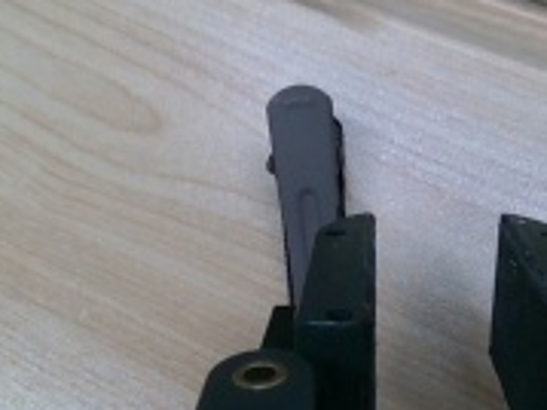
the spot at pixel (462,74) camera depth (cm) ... 13
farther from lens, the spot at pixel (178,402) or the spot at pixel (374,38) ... spot at pixel (374,38)
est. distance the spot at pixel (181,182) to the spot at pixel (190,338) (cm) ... 3
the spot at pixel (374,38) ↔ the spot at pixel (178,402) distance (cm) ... 8
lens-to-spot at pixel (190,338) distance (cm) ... 12
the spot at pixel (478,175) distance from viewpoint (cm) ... 13
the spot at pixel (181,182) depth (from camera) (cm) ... 14
